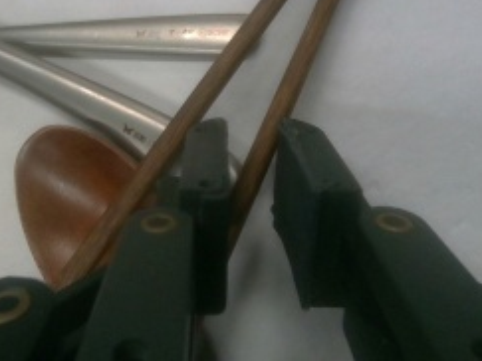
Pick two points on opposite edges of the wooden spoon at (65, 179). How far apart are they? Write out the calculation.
Physical size ≈ 3.4 cm
Edges: (26, 234), (96, 138)
Size in pixels = √((96 - 26)² + (234 - 138)²) = 119 px
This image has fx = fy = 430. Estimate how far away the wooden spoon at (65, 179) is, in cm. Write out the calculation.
Distance = focal length · physical size / size in pixels = 430 · 3.4 / 119 = 12.3 cm
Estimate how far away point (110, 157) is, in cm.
11.8
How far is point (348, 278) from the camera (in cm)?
7.1
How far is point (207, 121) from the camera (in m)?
0.10
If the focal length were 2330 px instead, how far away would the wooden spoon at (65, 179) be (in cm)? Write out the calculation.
Distance = focal length · physical size / size in pixels = 2330 · 3.4 / 119 = 66.6 cm
